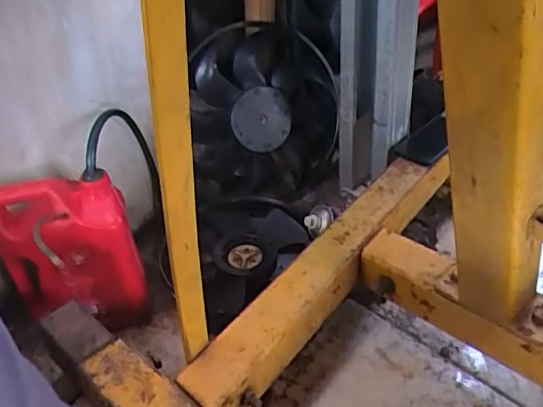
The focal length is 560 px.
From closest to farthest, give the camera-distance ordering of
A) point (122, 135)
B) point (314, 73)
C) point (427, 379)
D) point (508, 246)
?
point (508, 246) < point (427, 379) < point (122, 135) < point (314, 73)

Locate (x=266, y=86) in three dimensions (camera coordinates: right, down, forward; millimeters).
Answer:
(-9, -218, 1050)

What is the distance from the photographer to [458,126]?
47.0cm

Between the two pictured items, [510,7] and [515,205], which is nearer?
[510,7]

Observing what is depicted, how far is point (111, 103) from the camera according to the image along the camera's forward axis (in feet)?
3.021

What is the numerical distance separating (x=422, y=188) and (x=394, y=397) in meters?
0.355

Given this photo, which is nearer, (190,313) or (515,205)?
(515,205)

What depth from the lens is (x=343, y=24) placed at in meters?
0.959

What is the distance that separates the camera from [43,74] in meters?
0.812

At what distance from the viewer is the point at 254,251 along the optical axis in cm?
98.6

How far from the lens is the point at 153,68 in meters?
0.426

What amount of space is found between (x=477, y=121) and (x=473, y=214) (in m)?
0.157

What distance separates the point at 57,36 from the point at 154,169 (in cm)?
28.6

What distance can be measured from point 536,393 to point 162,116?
0.673 metres

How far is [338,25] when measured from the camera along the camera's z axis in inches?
38.98

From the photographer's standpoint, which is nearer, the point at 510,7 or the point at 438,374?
the point at 510,7

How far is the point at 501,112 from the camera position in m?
0.429

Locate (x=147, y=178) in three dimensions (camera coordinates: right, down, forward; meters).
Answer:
(-0.224, -0.045, 1.009)

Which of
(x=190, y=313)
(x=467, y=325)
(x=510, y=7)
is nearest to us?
(x=510, y=7)

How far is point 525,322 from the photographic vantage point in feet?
2.258

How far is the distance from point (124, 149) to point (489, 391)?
0.691m

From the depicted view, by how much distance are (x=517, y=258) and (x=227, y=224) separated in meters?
0.550

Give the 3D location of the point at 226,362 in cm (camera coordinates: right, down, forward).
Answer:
(-5.5, 19.6, 68.9)
